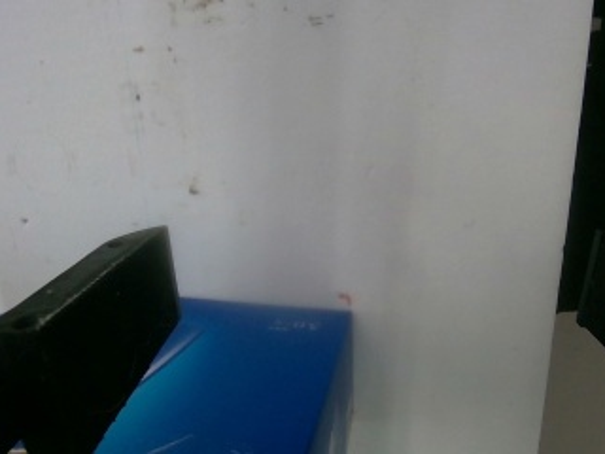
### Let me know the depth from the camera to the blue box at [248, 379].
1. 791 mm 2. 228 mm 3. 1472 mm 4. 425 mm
2

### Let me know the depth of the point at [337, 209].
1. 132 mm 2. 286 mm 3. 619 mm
2

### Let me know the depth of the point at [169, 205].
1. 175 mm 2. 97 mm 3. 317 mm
3

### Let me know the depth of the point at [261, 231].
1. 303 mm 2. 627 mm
1

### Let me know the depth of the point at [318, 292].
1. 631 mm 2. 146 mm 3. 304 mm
3

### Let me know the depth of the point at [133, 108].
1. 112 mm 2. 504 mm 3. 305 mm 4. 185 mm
3

